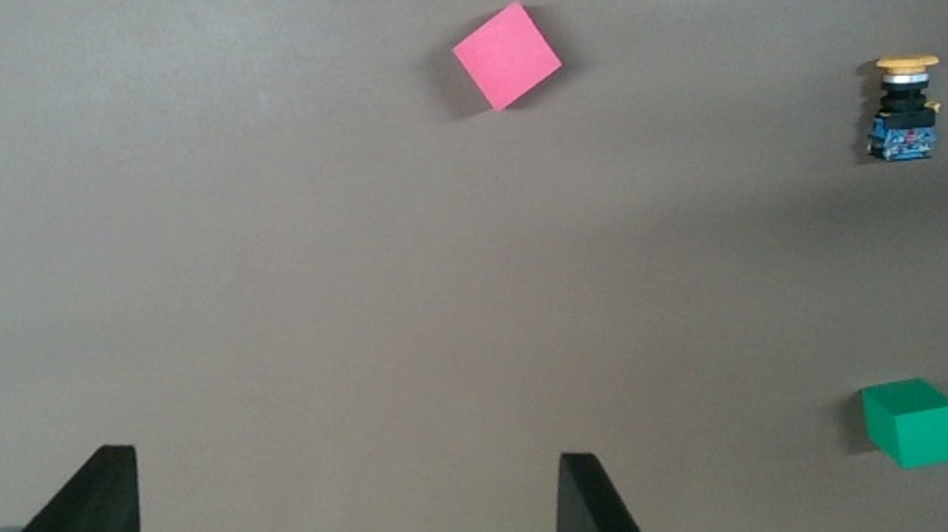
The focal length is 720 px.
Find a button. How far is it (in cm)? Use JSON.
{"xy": [904, 108], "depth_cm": 54.8}
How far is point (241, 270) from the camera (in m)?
0.656
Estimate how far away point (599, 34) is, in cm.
58.1
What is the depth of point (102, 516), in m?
0.132
